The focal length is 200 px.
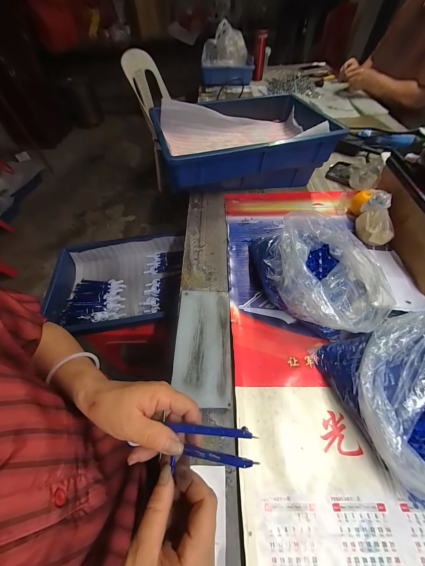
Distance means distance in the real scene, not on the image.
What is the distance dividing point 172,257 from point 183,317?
347 millimetres

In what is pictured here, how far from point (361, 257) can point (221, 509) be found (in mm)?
413

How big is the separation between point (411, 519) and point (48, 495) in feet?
1.286

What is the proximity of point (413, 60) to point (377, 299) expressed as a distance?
3.711 ft

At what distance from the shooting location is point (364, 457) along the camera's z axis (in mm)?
271

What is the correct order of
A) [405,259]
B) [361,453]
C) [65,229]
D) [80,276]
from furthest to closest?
[65,229] > [80,276] > [405,259] > [361,453]

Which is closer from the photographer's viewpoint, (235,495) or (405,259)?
(235,495)

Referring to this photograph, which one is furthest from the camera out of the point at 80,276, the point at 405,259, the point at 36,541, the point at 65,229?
the point at 65,229

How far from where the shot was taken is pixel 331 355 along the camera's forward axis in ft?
1.056

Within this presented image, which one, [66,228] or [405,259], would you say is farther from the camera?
[66,228]

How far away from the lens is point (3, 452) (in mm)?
161

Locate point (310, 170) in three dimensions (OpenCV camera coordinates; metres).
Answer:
(0.260, -0.298, 0.541)

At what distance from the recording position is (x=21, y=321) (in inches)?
10.26

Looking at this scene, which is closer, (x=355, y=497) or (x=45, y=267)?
(x=355, y=497)

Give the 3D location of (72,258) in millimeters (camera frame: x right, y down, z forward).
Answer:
(-445, -79, 649)

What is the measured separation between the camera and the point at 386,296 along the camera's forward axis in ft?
1.076

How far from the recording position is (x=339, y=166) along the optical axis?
648 mm

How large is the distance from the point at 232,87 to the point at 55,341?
4.807ft

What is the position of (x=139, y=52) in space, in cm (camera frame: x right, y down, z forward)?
(-43.2, -136.5, 120.9)

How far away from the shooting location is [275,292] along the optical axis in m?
0.357

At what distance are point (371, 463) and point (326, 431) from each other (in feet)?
0.194

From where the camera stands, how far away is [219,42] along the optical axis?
3.548 ft

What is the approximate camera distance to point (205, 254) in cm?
46.8
